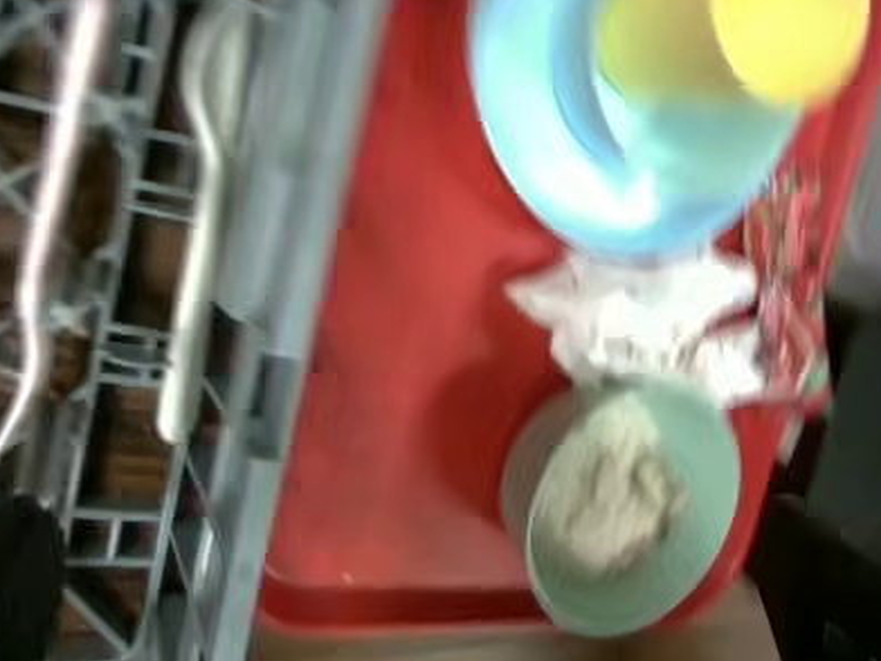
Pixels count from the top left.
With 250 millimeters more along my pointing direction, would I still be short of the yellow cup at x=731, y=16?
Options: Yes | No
No
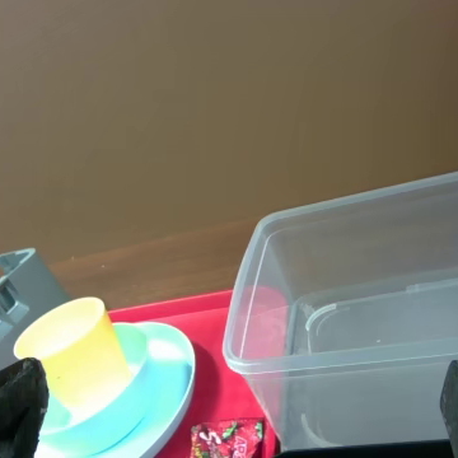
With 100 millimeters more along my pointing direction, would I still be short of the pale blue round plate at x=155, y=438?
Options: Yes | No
Yes
